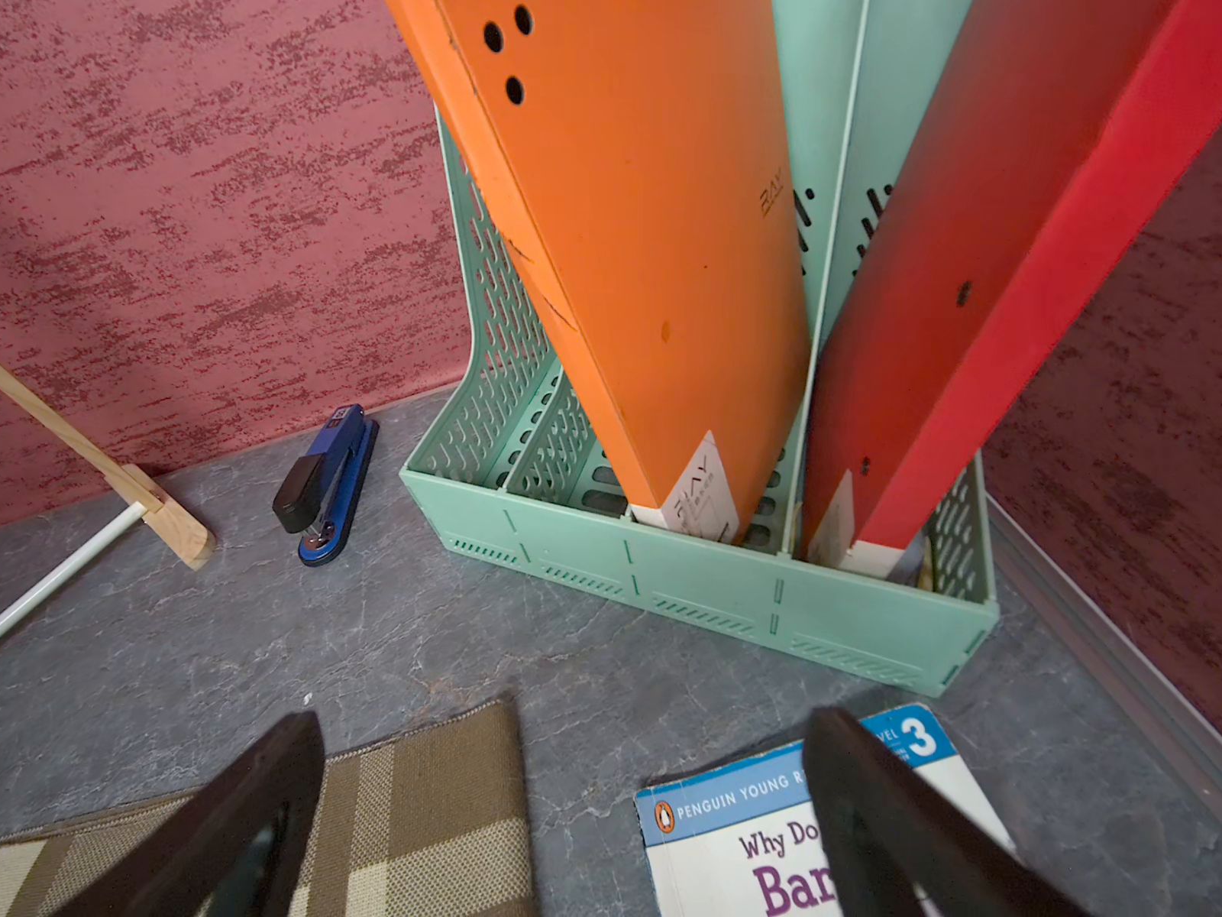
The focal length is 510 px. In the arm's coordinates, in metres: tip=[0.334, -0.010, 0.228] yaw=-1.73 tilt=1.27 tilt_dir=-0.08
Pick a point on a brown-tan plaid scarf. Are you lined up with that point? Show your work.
Brown-tan plaid scarf: pixel (419, 838)
Spot straight below the gripper: (671, 912)
Gap right in the image ≈ -0.132 m
Gap up in the image ≈ 0.031 m
Image right, in the arm's axes = (cos(yaw), sin(yaw)) = (cos(-1.73), sin(-1.73)) = (-0.159, -0.987)
Image up, in the arm's axes = (-sin(yaw), cos(yaw)) = (0.987, -0.159)
Move = gap right · image right + gap up · image up = -0.132 · (-0.159, -0.987) + 0.031 · (0.987, -0.159) = (0.052, 0.125) m
New position = tip + move = (0.334, -0.010) + (0.052, 0.125) = (0.386, 0.115) m
Length of the move = √(0.052² + 0.125²) = 0.135 m
Lined up (within 0.02 m)? 0.135 ≥ 0.02, so no
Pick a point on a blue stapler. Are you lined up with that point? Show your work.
Blue stapler: pixel (317, 498)
Spot straight below the gripper: (671, 912)
Gap right in the image ≈ -0.247 m
Gap up in the image ≈ 0.246 m
Image right, in the arm's axes = (cos(yaw), sin(yaw)) = (cos(-1.73), sin(-1.73)) = (-0.159, -0.987)
Image up, in the arm's axes = (-sin(yaw), cos(yaw)) = (0.987, -0.159)
Move = gap right · image right + gap up · image up = -0.247 · (-0.159, -0.987) + 0.246 · (0.987, -0.159) = (0.282, 0.205) m
New position = tip + move = (0.334, -0.010) + (0.282, 0.205) = (0.616, 0.195) m
Length of the move = √(0.282² + 0.205²) = 0.349 m
Lined up (within 0.02 m)? 0.349 ≥ 0.02, so no
